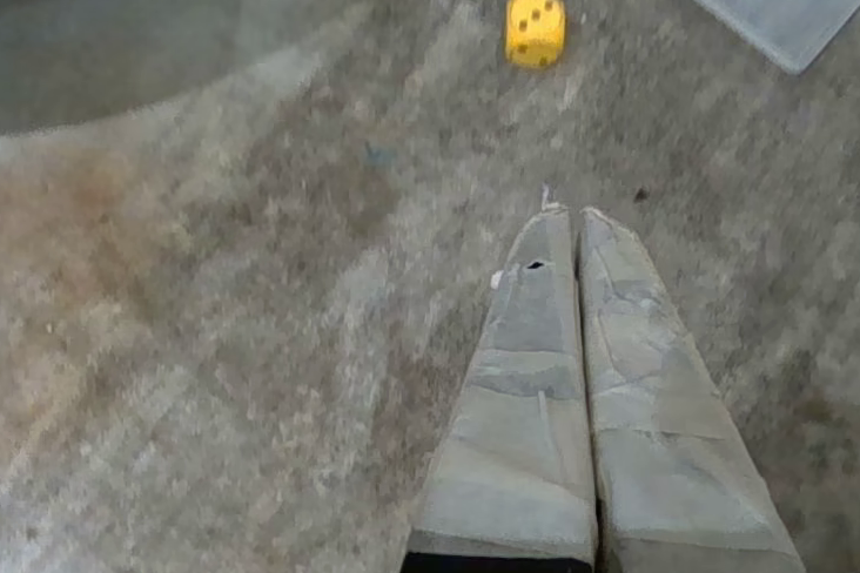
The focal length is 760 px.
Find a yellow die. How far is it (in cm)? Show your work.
Location: (535, 27)
Endpoints: (504, 28), (565, 28)
Size in pixels = 565 - 504 = 61 px
Real size ~ 5.3 cm
Distance = focal length * real size / size in pixels = 760 * 5.3 / 61 = 66.0 cm
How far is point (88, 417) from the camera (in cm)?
61.0
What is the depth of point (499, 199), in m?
0.67
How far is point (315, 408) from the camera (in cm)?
61.9
